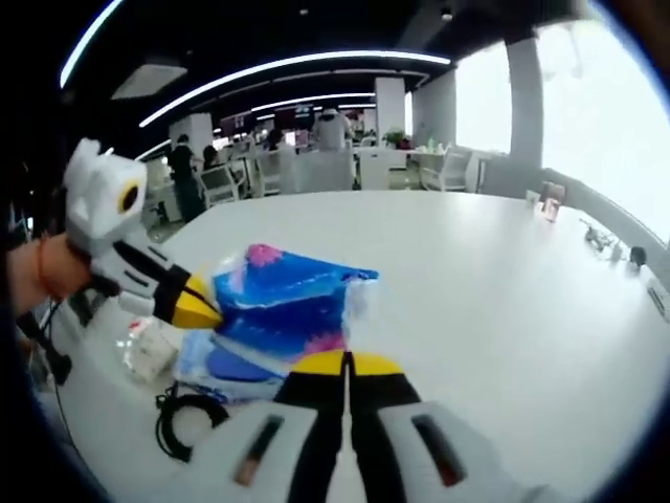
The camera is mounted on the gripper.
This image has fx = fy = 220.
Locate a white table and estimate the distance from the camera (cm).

(503, 304), 31.4 centimetres

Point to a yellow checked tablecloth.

Yellow checked tablecloth not found.

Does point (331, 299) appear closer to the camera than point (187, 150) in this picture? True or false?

True.

